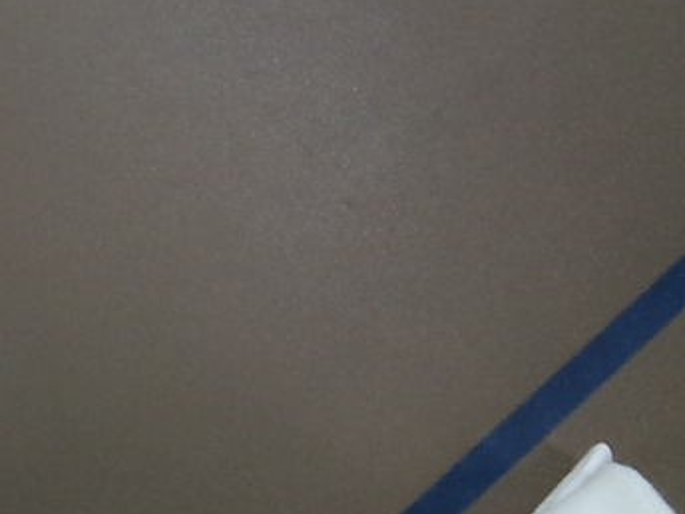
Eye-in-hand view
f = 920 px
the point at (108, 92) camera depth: 29.0 centimeters
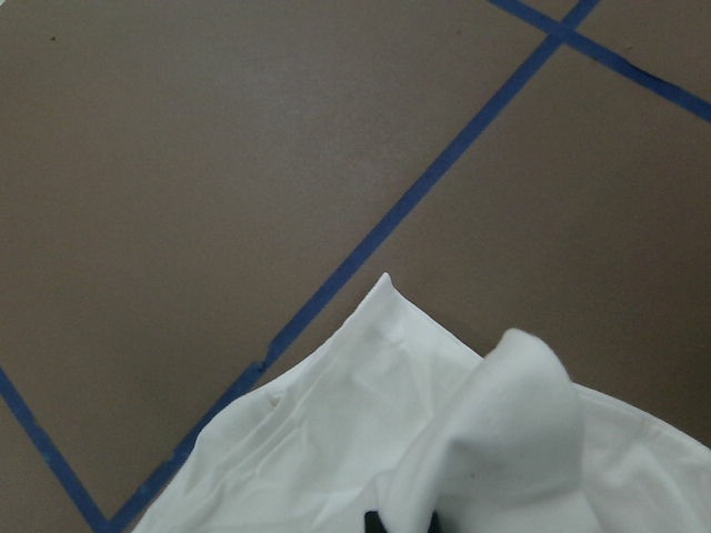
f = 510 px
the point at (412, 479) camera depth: 19.5 centimeters
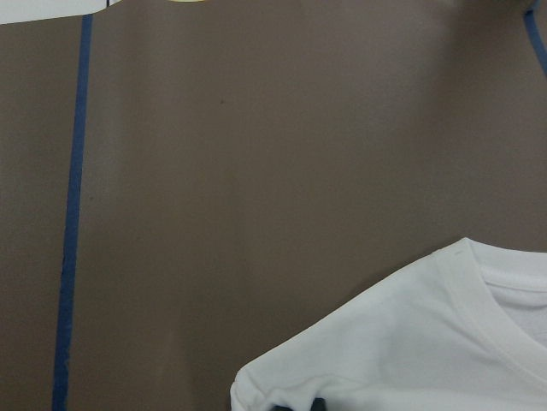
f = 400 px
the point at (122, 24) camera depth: 36.6 centimeters
